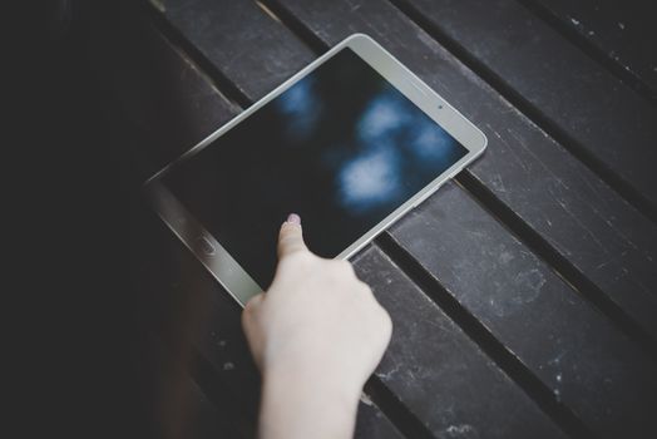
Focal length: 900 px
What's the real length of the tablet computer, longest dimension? I'd guess 18.0 cm.
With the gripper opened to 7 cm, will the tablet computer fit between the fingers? no
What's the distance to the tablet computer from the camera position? Maybe 53.7 cm.
